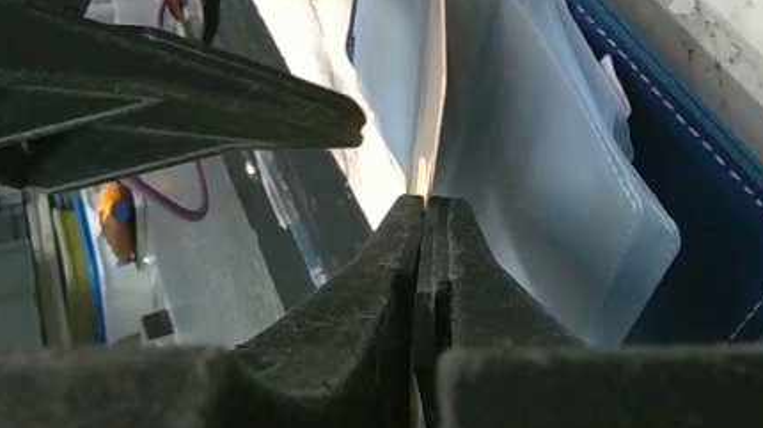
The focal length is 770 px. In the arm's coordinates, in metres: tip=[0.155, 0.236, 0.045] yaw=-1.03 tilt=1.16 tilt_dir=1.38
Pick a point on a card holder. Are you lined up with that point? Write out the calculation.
Card holder: at (703, 293)
Where the gripper would land if lowered straight down: (573, 179)
Offset right in the image ≈ 0.049 m
Offset up in the image ≈ -0.004 m
Image right, in the arm's axes = (cos(yaw), sin(yaw)) = (cos(-1.03), sin(-1.03)) = (0.515, -0.857)
Image up, in the arm's axes = (-sin(yaw), cos(yaw)) = (0.857, 0.515)
Move = offset right × image right + offset up × image up = 0.049 × (0.515, -0.857) + (-0.004) × (0.857, 0.515) = (0.022, -0.044) m
Goal = tip + move = (0.155, 0.236) + (0.022, -0.044) = (0.177, 0.192) m
Length of the move = √(0.022² + (-0.044)²) = 0.049 m
Lined up (within 0.02 m)? 0.049 ≥ 0.02, so no
